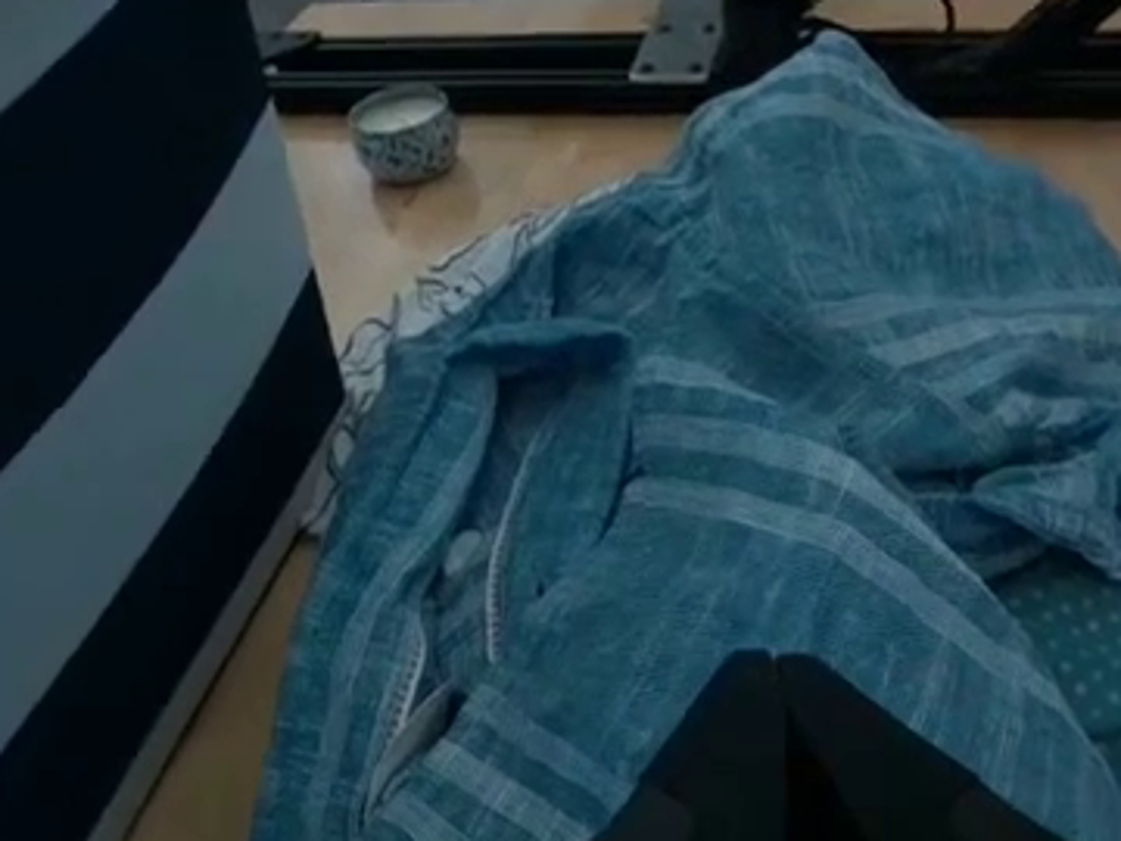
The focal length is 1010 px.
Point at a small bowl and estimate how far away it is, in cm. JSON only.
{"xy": [406, 119], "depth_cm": 57.9}
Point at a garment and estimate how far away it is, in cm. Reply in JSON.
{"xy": [814, 390], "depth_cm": 28.9}
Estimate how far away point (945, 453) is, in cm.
29.3
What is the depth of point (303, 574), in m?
0.397
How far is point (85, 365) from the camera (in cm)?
25.7
